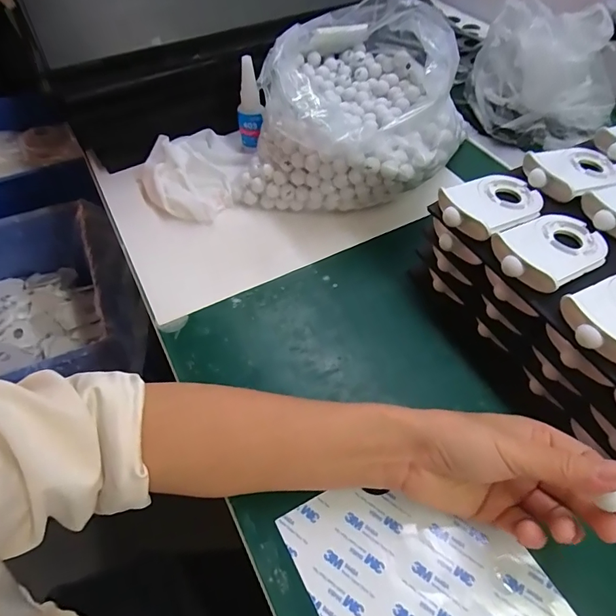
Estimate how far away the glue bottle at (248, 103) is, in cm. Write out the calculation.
Edges: (249, 55), (249, 151)
True size ≈ 11.3 cm
Size in pixels = 151 − 55 = 96 px
Focal length ≈ 440 px
Distance = focal length × true size / size in pixels = 440 × 11.3 / 96 = 51.8 cm
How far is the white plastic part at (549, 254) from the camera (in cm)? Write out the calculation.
Edges: (502, 271), (600, 234)
True size ≈ 7.8 cm
Size in pixels = √((600 − 502)² + (271 − 234)²) = 105 px
Distance = focal length × true size / size in pixels = 440 × 7.8 / 105 = 32.7 cm
